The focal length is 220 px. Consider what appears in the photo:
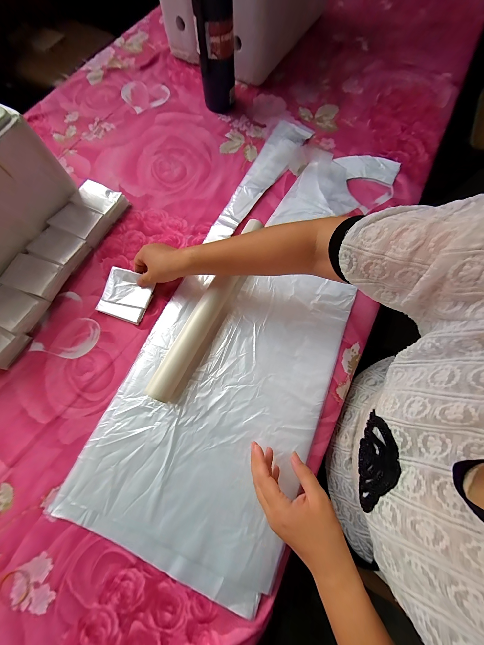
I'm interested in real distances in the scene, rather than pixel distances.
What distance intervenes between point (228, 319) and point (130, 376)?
0.19m

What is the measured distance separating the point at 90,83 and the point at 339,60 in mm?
667

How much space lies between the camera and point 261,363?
378mm

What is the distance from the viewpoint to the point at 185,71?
1.933 ft

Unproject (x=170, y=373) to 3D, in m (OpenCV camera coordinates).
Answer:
(-0.107, 0.076, 0.329)

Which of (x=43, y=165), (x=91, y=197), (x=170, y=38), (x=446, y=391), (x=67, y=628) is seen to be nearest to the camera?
(x=446, y=391)

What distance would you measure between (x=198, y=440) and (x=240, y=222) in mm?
413

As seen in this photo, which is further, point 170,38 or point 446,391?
point 170,38

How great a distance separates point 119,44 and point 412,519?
1.15 m

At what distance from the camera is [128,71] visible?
57.7 centimetres

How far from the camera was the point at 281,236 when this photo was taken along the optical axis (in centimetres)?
27.8

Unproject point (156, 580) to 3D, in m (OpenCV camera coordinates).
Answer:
(-0.116, 0.351, 0.298)

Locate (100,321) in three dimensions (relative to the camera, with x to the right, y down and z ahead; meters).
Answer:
(-0.256, -0.002, 0.398)

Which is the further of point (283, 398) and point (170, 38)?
point (170, 38)

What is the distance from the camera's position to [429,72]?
58.2 centimetres

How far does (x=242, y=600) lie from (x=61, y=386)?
40.3cm

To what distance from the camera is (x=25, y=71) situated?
32.44 inches

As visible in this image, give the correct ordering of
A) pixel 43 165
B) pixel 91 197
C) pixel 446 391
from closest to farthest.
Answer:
1. pixel 446 391
2. pixel 43 165
3. pixel 91 197

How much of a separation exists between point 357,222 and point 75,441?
49.4 cm

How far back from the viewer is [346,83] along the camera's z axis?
22.68 inches

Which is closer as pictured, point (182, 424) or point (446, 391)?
point (446, 391)

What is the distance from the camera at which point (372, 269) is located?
23.3cm

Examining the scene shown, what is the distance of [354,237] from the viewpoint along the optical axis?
0.23m
